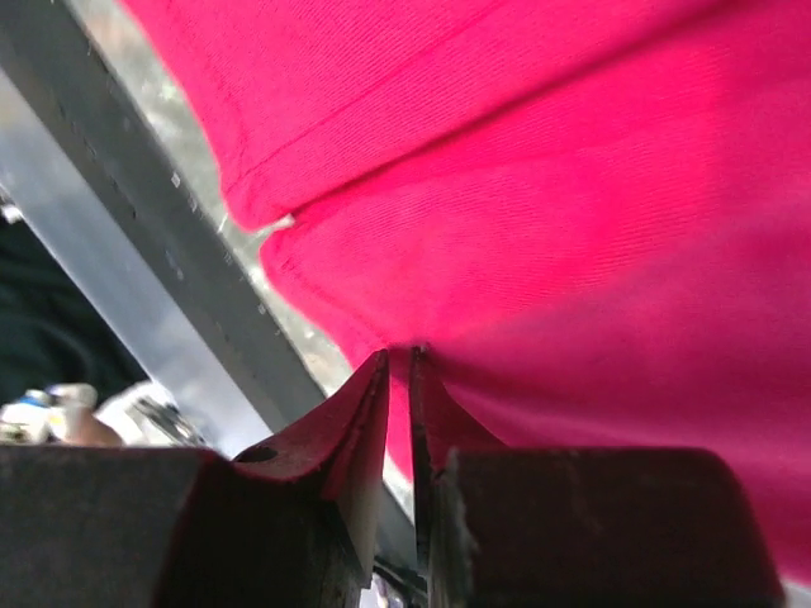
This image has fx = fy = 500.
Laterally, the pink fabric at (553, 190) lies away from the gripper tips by 29 millimeters right.
